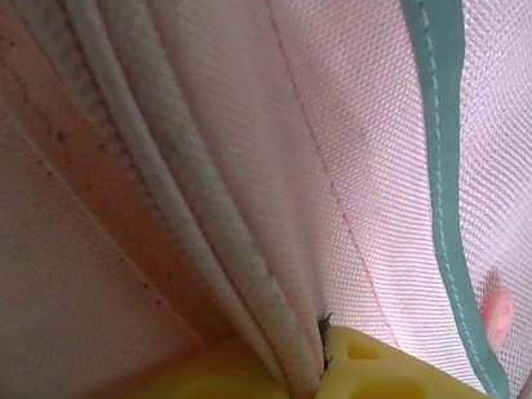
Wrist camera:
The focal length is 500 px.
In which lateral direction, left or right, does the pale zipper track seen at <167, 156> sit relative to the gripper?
Left, judging by the image.
